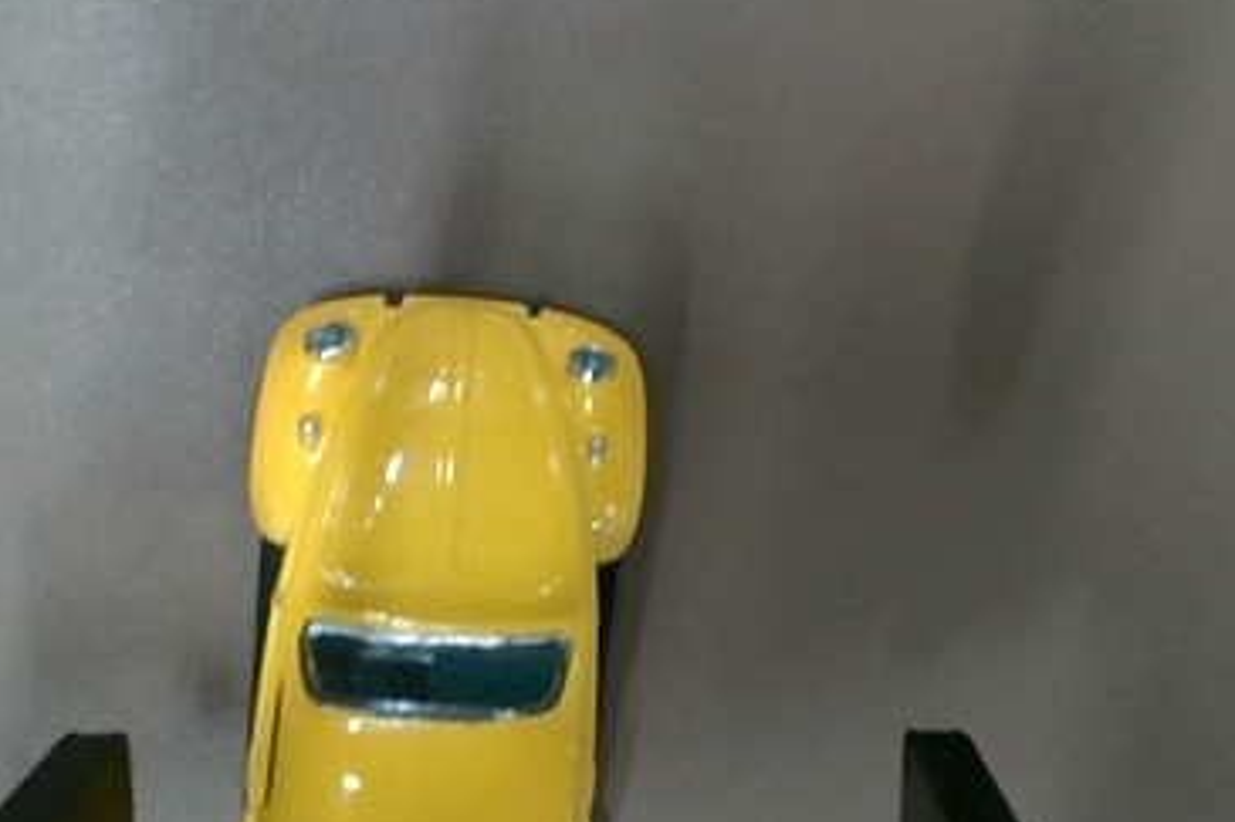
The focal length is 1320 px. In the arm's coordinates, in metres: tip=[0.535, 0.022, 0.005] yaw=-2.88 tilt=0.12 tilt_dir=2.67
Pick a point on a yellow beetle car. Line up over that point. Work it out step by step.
Yellow beetle car: pixel (444, 441)
Going straight down, the gripper lands at: (520, 757)
Error right in the picture ≈ -0.007 m
Error up in the picture ≈ 0.042 m
Picture right, in the arm's axes = (cos(yaw), sin(yaw)) = (cos(-2.88), sin(-2.88)) = (-0.966, -0.259)
Picture up, in the arm's axes = (-sin(yaw), cos(yaw)) = (0.259, -0.966)
Move = error right * picture right + error up * picture up = -0.007 * (-0.966, -0.259) + 0.042 * (0.259, -0.966) = (0.018, -0.039) m
New position = tip + move = (0.535, 0.022) + (0.018, -0.039) = (0.553, -0.017) m
Length of the move = sqrt(0.018^2 + (-0.039)^2) = 0.043 m
Lined up to begin with (within 0.02 m)? 0.043 >= 0.02, so no
